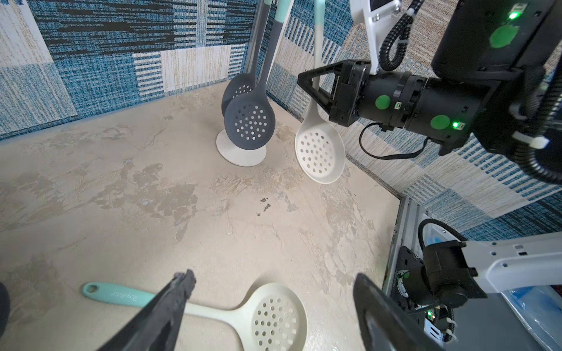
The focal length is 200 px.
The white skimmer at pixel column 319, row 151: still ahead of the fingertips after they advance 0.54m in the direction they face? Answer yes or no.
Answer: No.
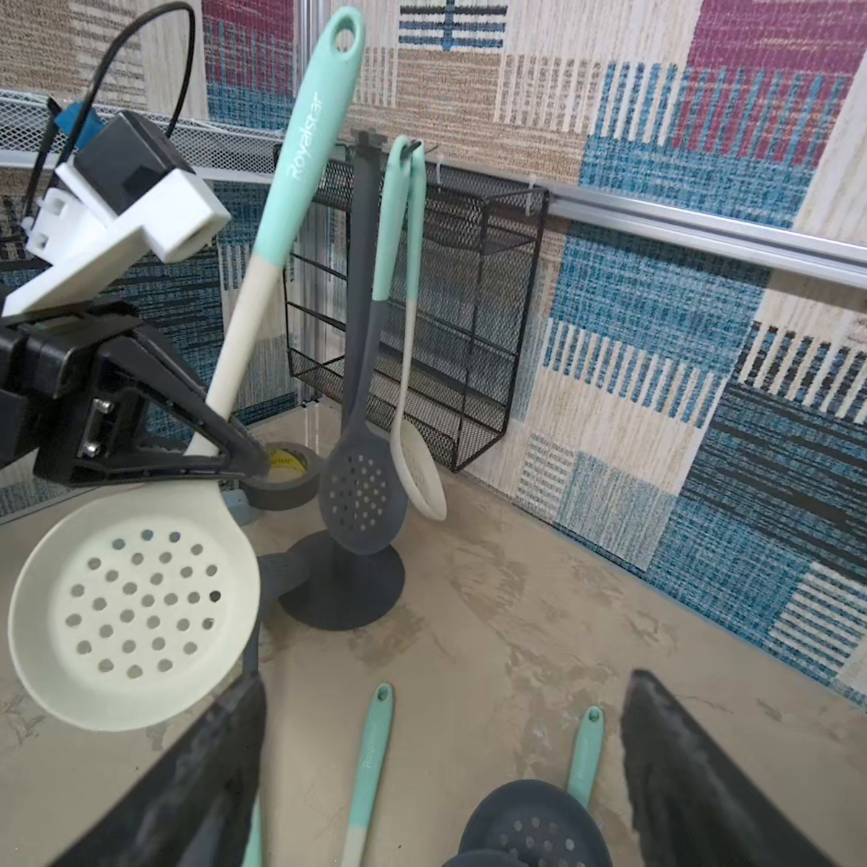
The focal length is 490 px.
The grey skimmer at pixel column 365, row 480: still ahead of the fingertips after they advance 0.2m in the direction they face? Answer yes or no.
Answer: Yes.
